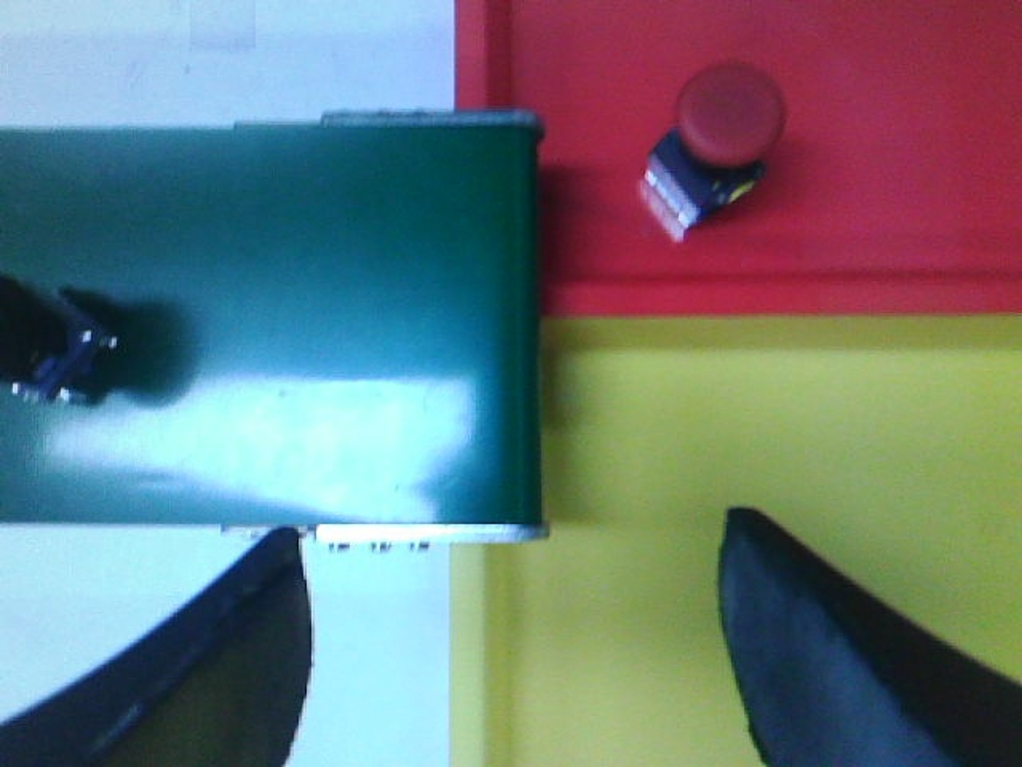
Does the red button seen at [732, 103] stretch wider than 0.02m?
Yes
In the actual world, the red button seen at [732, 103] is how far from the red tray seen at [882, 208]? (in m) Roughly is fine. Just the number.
0.11
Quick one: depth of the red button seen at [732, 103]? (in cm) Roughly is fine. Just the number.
27
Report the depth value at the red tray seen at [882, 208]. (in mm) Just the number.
345
